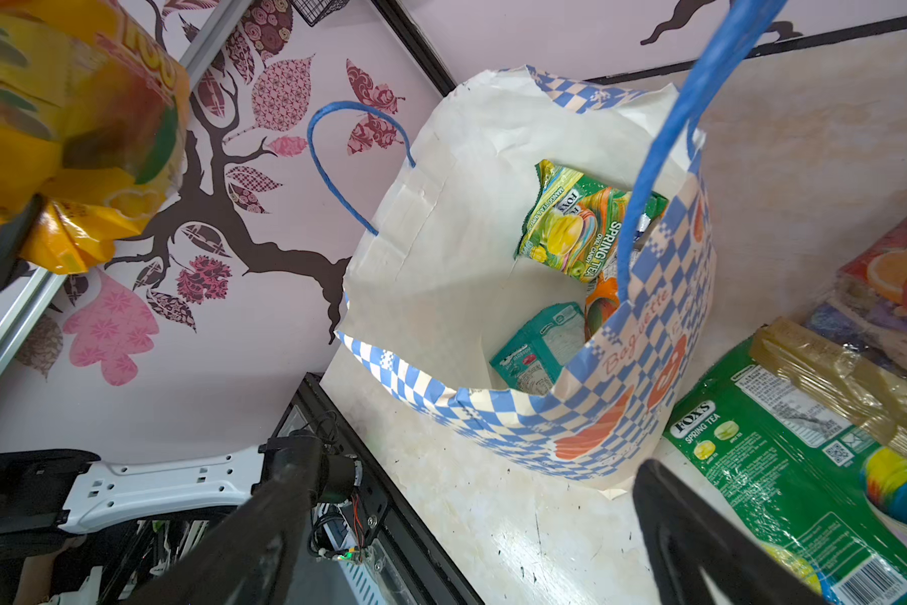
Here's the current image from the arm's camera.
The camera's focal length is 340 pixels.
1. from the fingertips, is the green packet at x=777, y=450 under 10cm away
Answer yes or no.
No.
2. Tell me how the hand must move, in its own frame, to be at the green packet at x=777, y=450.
23.3cm right / 12.9cm down / 12.0cm forward.
